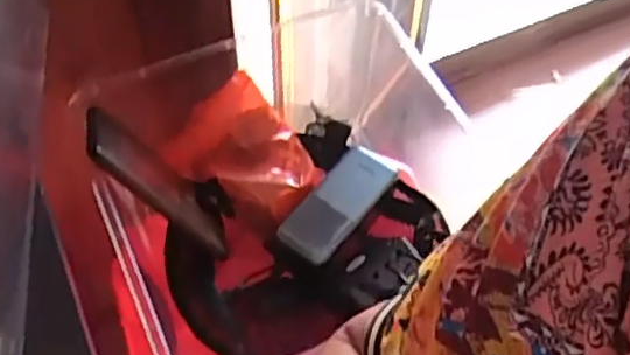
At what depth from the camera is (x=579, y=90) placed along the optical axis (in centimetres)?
146.9

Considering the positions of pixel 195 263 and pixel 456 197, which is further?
pixel 456 197

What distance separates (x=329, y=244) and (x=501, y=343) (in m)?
0.382

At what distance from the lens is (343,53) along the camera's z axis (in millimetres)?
1050

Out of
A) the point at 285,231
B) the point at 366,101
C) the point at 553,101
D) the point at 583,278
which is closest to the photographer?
the point at 583,278

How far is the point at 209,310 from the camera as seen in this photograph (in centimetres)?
65.2

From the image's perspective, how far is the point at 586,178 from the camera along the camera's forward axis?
0.240 metres

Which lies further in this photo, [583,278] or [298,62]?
[298,62]

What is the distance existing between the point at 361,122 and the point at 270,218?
1.925 ft

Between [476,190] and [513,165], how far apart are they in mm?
90

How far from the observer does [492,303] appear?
0.275 meters

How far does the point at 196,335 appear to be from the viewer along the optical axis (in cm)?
64.8

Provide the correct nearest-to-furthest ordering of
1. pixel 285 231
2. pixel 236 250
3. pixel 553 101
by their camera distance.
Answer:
1. pixel 285 231
2. pixel 236 250
3. pixel 553 101

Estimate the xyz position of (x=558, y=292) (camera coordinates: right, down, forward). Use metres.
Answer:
(0.081, 0.038, 0.250)

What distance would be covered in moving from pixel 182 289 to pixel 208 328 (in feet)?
0.135

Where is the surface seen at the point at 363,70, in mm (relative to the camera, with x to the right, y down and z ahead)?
(72, -160, 1120)

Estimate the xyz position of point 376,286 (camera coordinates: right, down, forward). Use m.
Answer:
(0.048, 0.086, 0.593)

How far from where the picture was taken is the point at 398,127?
4.275 feet

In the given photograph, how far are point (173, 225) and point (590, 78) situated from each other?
1098 millimetres

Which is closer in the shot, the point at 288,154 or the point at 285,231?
the point at 285,231

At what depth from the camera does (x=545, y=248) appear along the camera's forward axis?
0.826 ft

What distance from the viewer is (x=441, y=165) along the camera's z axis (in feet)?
4.672
